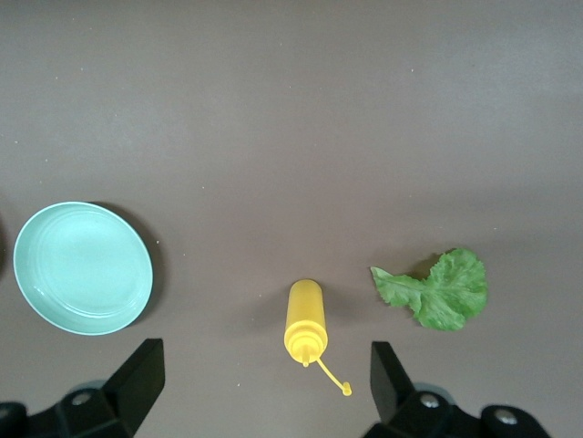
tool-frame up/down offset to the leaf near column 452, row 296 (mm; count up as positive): -86
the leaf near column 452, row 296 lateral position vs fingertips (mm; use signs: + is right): 239
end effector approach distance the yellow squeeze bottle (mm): 194
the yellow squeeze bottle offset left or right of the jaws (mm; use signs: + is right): 26
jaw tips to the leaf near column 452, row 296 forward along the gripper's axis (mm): 325
